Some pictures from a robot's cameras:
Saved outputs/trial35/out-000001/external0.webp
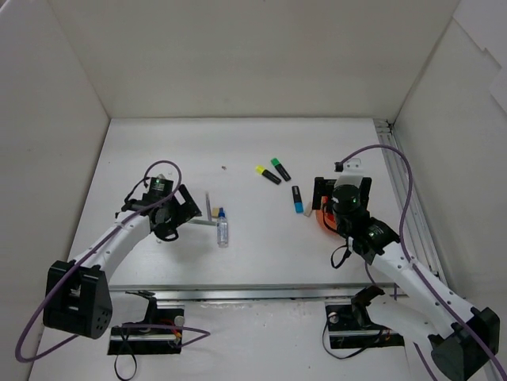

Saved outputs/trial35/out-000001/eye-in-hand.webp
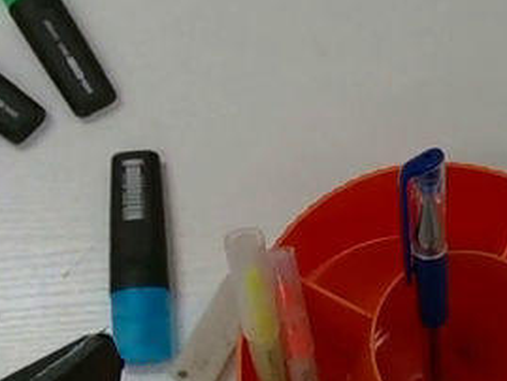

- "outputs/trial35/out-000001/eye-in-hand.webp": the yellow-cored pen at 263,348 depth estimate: 24.6 centimeters.
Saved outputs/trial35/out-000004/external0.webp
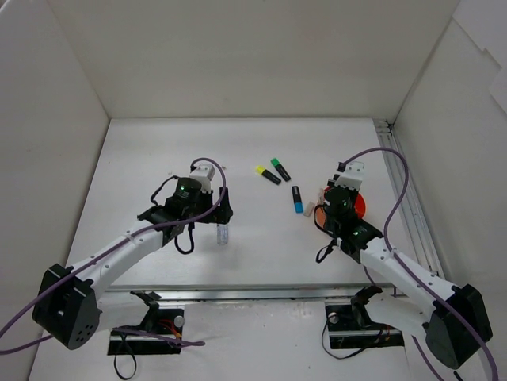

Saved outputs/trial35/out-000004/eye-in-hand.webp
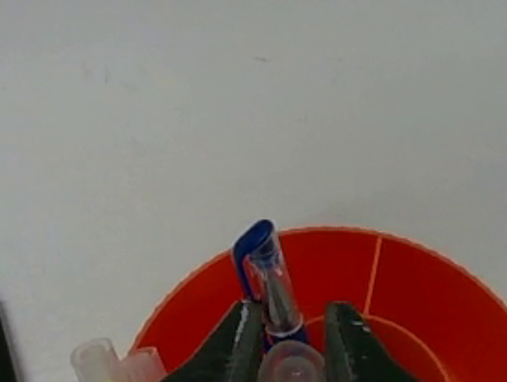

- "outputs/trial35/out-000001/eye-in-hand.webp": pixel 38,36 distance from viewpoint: 39.9 centimeters.
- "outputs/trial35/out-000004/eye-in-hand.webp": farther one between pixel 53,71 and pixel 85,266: Pixel 53,71.
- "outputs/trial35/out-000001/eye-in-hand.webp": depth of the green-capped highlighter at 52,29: 39.9 centimeters.
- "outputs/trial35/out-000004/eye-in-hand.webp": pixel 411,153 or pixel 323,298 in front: Pixel 323,298.
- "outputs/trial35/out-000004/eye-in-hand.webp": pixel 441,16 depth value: 44.9 centimeters.
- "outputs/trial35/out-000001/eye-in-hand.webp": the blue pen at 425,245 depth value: 21.5 centimeters.
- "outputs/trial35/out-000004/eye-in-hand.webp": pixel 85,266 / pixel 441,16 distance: 26.3 centimeters.
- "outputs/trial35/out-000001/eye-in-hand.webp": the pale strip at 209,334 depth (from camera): 33.4 centimeters.
